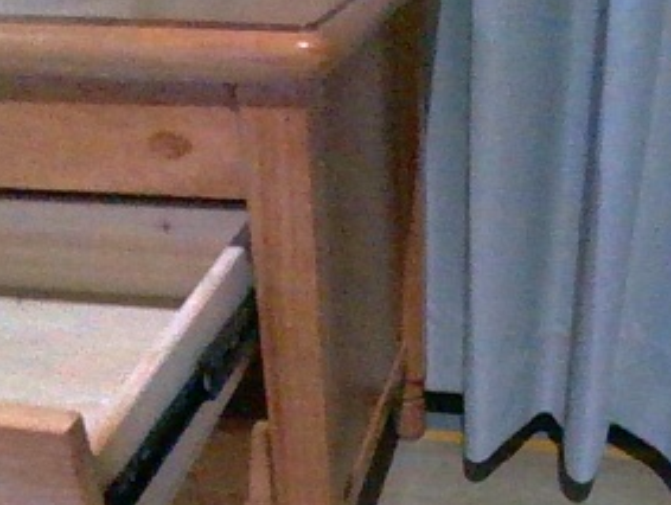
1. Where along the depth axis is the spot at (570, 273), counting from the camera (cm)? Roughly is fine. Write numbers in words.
eighty-eight centimetres
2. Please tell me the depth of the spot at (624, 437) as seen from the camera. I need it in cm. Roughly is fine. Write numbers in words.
one hundred two centimetres
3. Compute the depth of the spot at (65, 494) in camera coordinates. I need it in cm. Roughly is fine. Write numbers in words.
thirty-five centimetres
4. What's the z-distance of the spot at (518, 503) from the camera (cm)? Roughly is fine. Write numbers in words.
ninety-three centimetres
